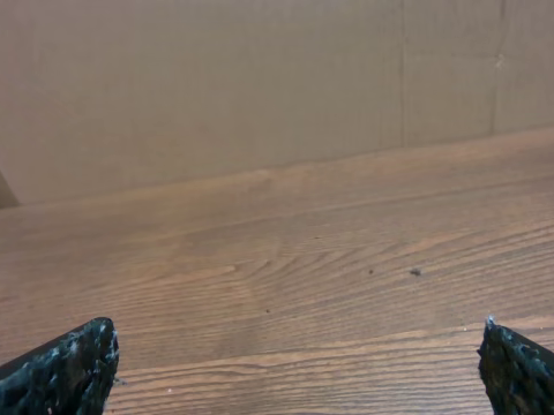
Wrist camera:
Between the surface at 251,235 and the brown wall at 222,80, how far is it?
10.0 in

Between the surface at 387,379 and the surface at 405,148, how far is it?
16.7 in

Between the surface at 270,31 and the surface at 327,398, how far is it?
18.6 in

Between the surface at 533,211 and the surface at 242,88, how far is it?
16.6 in

